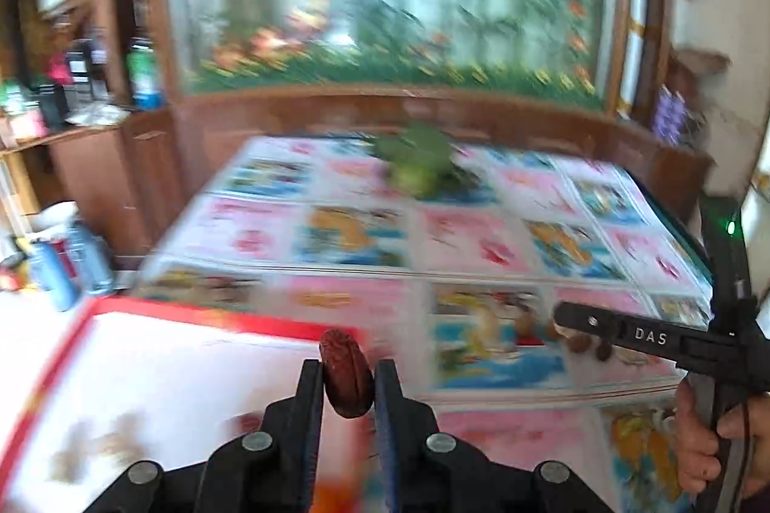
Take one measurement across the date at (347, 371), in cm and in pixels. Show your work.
Actual size ≈ 3.0 cm
Endpoints: (341, 329), (354, 418)
Size in the image = √((354 − 341)² + (418 − 329)²) = 90 px
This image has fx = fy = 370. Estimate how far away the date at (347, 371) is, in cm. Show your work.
Depth = focal length × actual size / size in the image = 370 × 3.0 / 90 = 12.3 cm
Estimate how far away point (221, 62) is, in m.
1.160
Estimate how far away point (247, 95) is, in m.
1.176
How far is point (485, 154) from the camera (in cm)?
59.7
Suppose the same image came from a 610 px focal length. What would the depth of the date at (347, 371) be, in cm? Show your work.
Depth = focal length × actual size / size in the image = 610 × 3.0 / 90 = 20.3 cm
